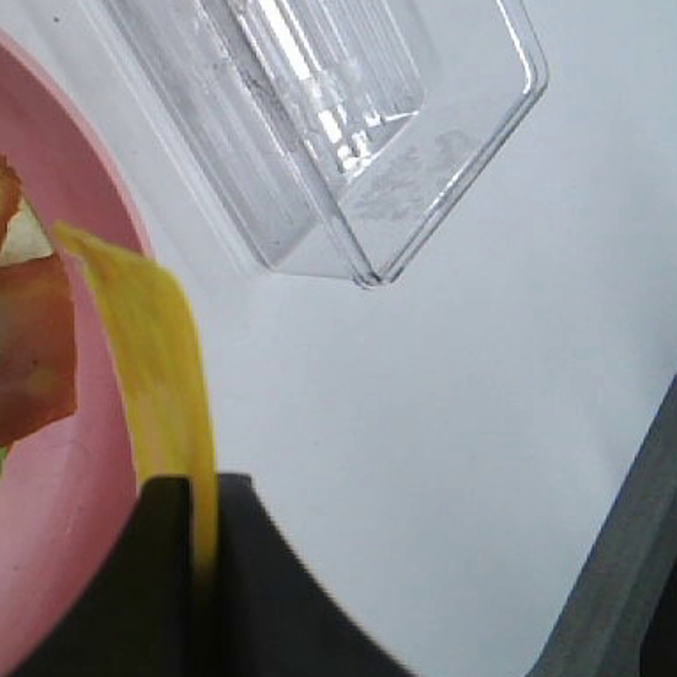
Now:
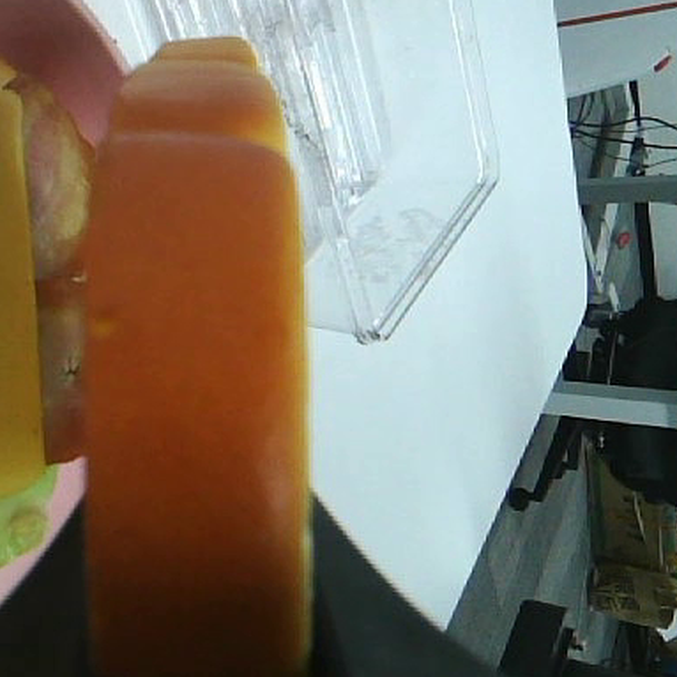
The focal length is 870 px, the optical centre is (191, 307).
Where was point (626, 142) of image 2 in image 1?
out of view
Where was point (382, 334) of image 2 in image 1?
[387, 277]
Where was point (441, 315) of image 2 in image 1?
[532, 241]
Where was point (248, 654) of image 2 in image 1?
moved
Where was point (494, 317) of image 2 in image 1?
[612, 234]
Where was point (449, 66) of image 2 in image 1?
out of view
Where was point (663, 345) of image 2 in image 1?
out of view
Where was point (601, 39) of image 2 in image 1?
out of view
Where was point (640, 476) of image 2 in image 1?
out of view
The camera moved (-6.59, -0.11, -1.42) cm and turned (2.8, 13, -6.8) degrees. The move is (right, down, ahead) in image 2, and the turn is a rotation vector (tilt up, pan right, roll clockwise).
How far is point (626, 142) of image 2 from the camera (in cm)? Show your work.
Match in image 1: out of view, so can't triangulate
Depth by eye ≈ 328.5 cm
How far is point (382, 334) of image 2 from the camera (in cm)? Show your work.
Match in image 1: (387, 277)
Lens distortion: small
Without the rotation = (387, 277) rotated by (-2.8, -13, 6.8) degrees = (186, 331)
Disparity in x = 186 − 382 = -196 px
Pixels from centre = 186 − 191 = -5 px
Depth = (focal length × move right − pixels from centre × move ahead) / disparity = (870 × (-6.59) − (-5) × (-1.42)) / (-196) = (-5733.3 − 7.1) / (-196) = -5740.4 / (-196) = 29.3 cm
